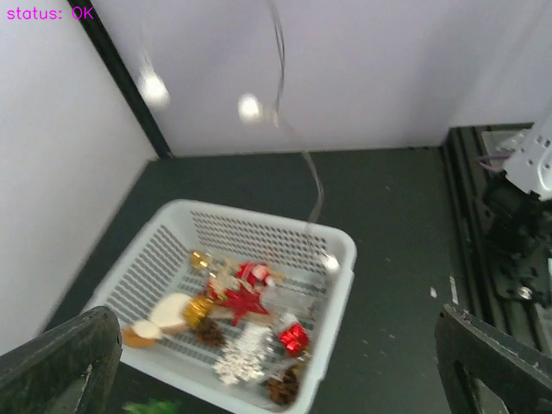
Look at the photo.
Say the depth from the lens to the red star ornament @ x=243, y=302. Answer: about 21.2in
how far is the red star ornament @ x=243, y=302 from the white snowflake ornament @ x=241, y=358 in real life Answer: about 3.4in
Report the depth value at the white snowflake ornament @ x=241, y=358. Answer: about 18.9in
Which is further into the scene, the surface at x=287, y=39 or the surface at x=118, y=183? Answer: the surface at x=118, y=183
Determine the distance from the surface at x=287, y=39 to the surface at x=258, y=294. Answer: about 19.3in
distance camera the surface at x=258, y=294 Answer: about 21.5in
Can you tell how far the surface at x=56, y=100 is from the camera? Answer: about 24.8in
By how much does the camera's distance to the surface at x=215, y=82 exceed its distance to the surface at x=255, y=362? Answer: about 11.9in
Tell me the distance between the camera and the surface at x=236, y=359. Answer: about 19.0in
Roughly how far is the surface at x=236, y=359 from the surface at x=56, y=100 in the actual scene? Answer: about 22.4in
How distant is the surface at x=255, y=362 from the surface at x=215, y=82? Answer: about 23.4in
